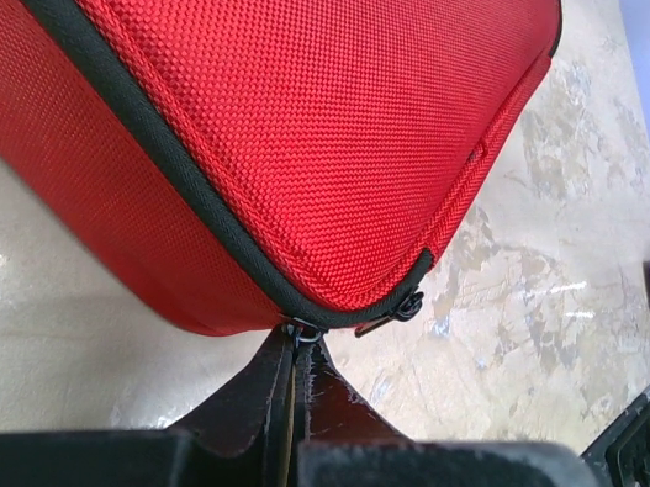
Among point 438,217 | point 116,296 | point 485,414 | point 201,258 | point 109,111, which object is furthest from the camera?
point 485,414

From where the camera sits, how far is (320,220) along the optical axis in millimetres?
118

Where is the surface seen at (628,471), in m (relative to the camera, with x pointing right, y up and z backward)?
(0.269, -0.203, -0.417)

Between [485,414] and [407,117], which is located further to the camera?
[485,414]

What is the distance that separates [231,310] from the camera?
145mm

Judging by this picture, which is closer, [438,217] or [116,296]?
[438,217]

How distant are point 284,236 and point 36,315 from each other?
100 mm

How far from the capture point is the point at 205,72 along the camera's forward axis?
102mm

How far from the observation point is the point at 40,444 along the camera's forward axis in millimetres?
33

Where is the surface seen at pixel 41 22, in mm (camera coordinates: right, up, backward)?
(-54, 42, -92)

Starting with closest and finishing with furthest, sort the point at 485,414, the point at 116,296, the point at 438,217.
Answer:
the point at 438,217
the point at 116,296
the point at 485,414

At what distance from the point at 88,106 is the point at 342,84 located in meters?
0.062

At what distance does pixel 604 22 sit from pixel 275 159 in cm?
68.7

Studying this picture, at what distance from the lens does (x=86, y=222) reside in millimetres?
153

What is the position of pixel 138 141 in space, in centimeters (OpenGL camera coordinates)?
(-3.9, 2.1, -10.1)

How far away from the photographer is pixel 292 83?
0.116 metres

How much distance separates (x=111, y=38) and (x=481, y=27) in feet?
0.457

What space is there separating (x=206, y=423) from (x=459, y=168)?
120 millimetres

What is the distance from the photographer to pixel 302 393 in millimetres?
91

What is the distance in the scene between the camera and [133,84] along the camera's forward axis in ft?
0.314

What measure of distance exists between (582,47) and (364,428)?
2.018ft

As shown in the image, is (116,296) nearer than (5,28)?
No

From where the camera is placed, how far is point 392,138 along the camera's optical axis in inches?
5.41
